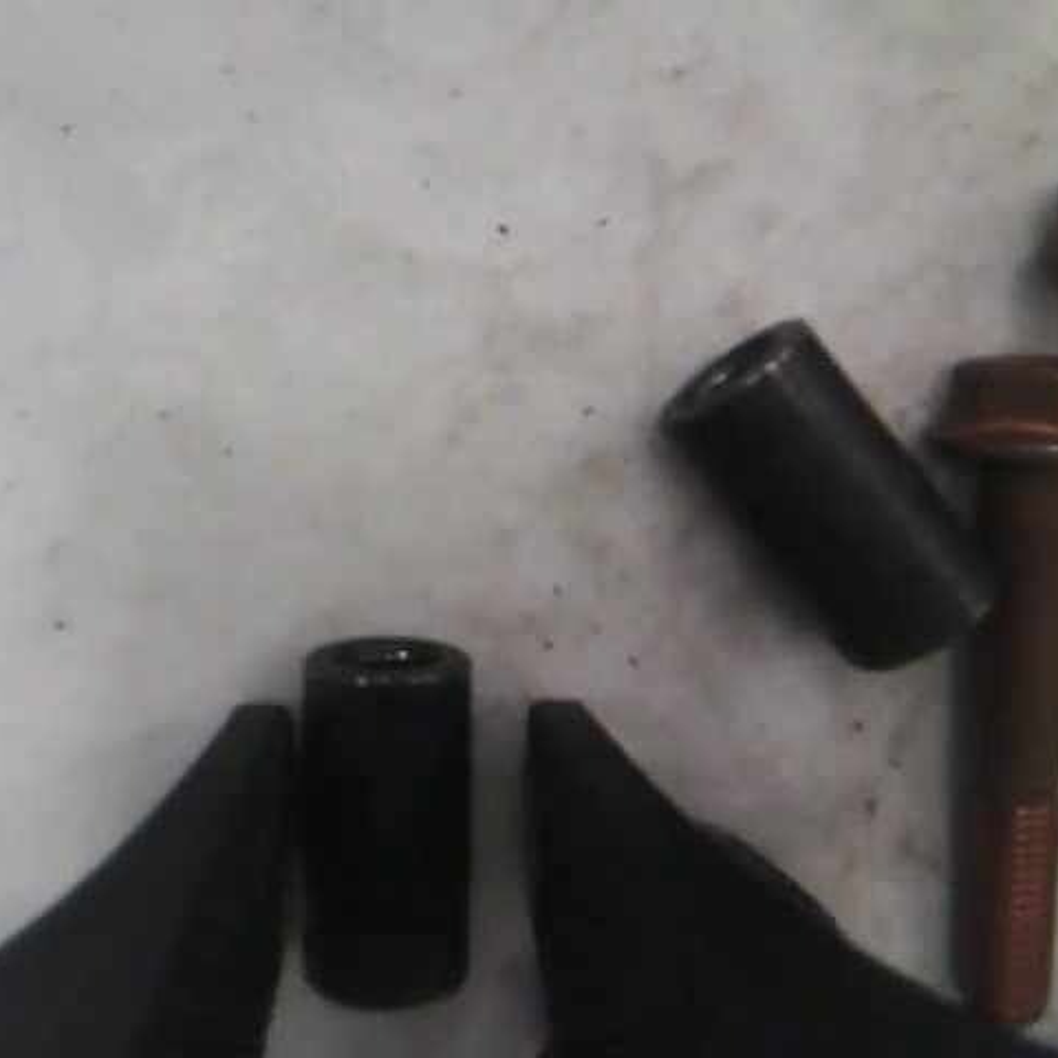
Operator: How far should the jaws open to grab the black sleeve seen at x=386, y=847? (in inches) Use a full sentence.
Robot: Edge to edge, the black sleeve seen at x=386, y=847 spans 0.7in.
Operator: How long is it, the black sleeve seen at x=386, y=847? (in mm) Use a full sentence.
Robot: A ruler laid along the black sleeve seen at x=386, y=847 would read about 36mm.
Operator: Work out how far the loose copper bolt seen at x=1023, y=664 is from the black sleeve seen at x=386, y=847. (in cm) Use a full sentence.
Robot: A string stretched from the loose copper bolt seen at x=1023, y=664 to the black sleeve seen at x=386, y=847 would measure 6.8cm.
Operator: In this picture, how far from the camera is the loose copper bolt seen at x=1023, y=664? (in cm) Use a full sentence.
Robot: The loose copper bolt seen at x=1023, y=664 lies at roughly 11.3cm from the camera.
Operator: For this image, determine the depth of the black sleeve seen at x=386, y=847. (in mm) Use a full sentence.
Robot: The range from the camera to the black sleeve seen at x=386, y=847 is 103mm.
